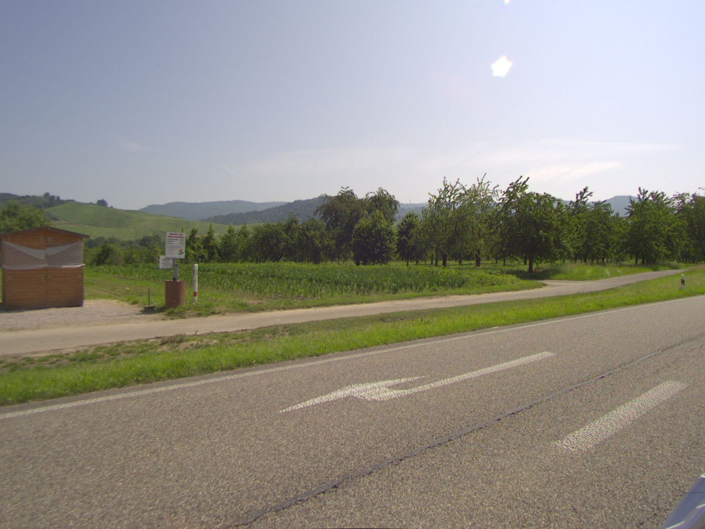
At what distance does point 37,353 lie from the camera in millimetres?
8326

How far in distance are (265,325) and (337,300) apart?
5456mm

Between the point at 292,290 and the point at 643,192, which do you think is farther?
the point at 643,192

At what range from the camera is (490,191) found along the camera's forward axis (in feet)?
158

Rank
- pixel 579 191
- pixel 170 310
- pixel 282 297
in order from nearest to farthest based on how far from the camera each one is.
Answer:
pixel 170 310, pixel 282 297, pixel 579 191

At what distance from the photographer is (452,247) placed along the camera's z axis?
132 feet

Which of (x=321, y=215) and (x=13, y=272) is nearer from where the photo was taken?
(x=13, y=272)

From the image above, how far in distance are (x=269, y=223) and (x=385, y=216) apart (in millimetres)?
15854

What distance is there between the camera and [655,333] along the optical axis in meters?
8.80

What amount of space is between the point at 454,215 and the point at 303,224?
19.5 meters

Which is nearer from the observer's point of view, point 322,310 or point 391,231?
point 322,310

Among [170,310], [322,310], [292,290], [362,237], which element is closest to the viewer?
[170,310]

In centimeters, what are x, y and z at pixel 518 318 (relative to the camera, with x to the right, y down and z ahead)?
(408, 128, 1068)

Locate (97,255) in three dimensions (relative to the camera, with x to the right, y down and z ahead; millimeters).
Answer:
(-30830, -1127, 53652)

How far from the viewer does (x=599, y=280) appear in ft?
105

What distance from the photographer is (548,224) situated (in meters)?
35.6

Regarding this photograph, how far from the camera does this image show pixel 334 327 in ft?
36.7

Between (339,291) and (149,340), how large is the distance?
10.7m

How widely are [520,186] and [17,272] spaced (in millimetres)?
36673

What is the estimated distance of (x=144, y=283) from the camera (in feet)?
77.0

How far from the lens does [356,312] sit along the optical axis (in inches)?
582

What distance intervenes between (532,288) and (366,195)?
38.8 metres

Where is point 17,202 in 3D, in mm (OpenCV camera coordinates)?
(-38125, -6794, 50727)
